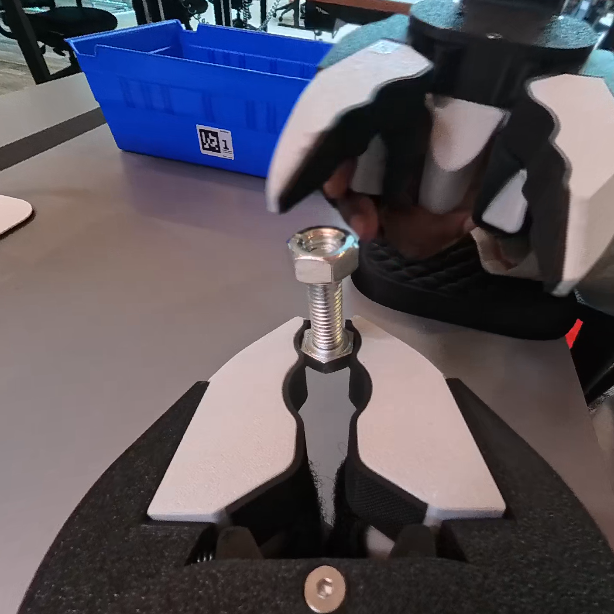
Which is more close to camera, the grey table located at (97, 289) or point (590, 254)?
Point (590, 254)
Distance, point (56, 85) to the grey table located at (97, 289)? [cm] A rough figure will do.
56 centimeters
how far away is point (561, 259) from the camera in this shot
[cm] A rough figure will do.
8 centimeters
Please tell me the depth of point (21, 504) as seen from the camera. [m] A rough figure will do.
0.16 meters
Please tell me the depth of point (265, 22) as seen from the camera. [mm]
4454 millimeters
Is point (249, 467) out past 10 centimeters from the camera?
No
